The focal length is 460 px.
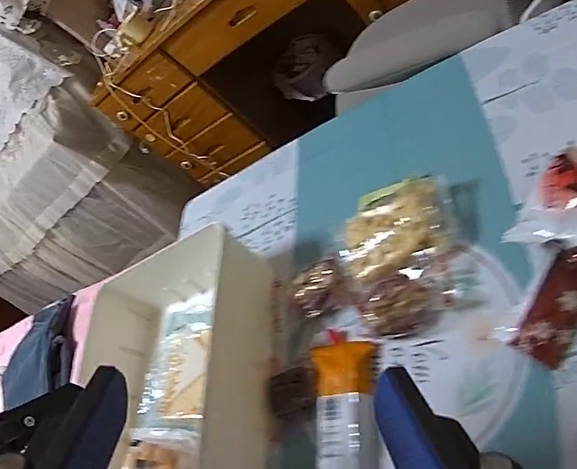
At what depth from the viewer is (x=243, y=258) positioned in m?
0.43

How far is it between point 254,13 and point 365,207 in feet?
2.95

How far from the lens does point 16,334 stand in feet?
4.33

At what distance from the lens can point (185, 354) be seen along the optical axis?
0.46 metres

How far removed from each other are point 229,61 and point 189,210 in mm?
938

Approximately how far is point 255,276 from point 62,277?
72.77 inches

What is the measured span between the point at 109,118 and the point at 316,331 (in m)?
1.23

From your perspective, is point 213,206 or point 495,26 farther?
point 213,206

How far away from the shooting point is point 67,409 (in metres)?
0.19

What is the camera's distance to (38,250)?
71.31 inches

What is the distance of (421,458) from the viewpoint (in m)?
0.09

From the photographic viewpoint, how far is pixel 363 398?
33.0 centimetres

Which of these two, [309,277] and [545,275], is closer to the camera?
[545,275]

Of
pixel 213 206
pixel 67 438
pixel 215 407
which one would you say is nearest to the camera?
pixel 67 438

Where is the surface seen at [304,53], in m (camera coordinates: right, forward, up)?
(0.069, 1.605, 0.676)

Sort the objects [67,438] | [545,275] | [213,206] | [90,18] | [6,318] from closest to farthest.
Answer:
[67,438] → [545,275] → [213,206] → [90,18] → [6,318]

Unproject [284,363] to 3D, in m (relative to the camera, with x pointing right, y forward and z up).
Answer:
(-0.003, 0.411, -0.120)

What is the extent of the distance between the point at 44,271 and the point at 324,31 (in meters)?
1.64

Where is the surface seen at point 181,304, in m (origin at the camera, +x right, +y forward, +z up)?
(-0.135, 0.562, -0.089)

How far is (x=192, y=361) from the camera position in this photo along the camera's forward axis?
1.475 ft

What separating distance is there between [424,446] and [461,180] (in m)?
0.33

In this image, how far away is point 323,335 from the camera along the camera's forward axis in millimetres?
401

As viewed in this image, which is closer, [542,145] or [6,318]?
[542,145]
